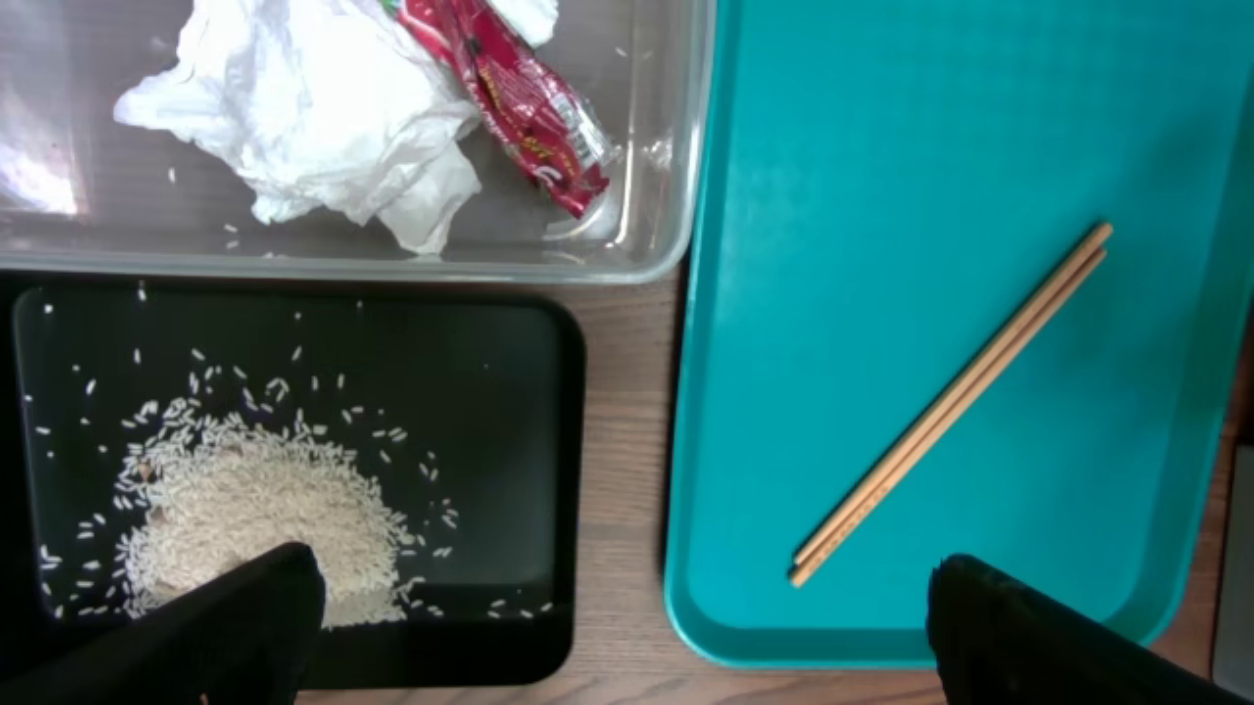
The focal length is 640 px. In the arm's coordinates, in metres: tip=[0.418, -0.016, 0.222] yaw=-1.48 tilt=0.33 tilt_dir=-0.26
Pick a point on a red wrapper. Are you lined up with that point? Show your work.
Red wrapper: pixel (537, 116)
Spot straight below the gripper: (573, 358)
Gap right in the picture ≈ -0.016 m
Gap up in the picture ≈ 0.107 m
Picture right, in the arm's axes = (cos(yaw), sin(yaw)) = (cos(-1.48), sin(-1.48)) = (0.091, -0.996)
Picture up, in the arm's axes = (-sin(yaw), cos(yaw)) = (0.996, 0.091)
Move = gap right × picture right + gap up × picture up = -0.016 × (0.091, -0.996) + 0.107 × (0.996, 0.091) = (0.105, 0.026) m
Goal = tip + move = (0.418, -0.016) + (0.105, 0.026) = (0.523, 0.010) m
Distance to move = √(0.105² + 0.026²) = 0.108 m
Lined up (within 0.02 m)? 0.108 ≥ 0.02, so no
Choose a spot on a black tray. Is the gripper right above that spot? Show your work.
Black tray: pixel (459, 361)
Spot straight below the gripper: (573, 358)
Gap right in the picture ≈ -0.055 m
Gap up in the picture ≈ -0.002 m
Picture right, in the arm's axes = (cos(yaw), sin(yaw)) = (cos(-1.48), sin(-1.48)) = (0.091, -0.996)
Picture up, in the arm's axes = (-sin(yaw), cos(yaw)) = (0.996, 0.091)
Move = gap right × picture right + gap up × picture up = -0.055 × (0.091, -0.996) + (-0.002) × (0.996, 0.091) = (-0.007, 0.055) m
Goal = tip + move = (0.418, -0.016) + (-0.007, 0.055) = (0.411, 0.039) m
Distance to move = √((-0.007)² + 0.055²) = 0.055 m
Lined up (within 0.02 m)? 0.055 ≥ 0.02, so no
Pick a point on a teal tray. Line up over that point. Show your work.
Teal tray: pixel (943, 128)
Spot straight below the gripper: (573, 358)
Gap right in the picture ≈ 0.184 m
Gap up in the picture ≈ 0.116 m
Picture right, in the arm's axes = (cos(yaw), sin(yaw)) = (cos(-1.48), sin(-1.48)) = (0.091, -0.996)
Picture up, in the arm's axes = (-sin(yaw), cos(yaw)) = (0.996, 0.091)
Move = gap right × picture right + gap up × picture up = 0.184 × (0.091, -0.996) + 0.116 × (0.996, 0.091) = (0.132, -0.173) m
Goal = tip + move = (0.418, -0.016) + (0.132, -0.173) = (0.550, -0.189) m
Distance to move = √(0.132² + (-0.173)²) = 0.218 m
Lined up already (within 0.02 m)? 0.218 ≥ 0.02, so no
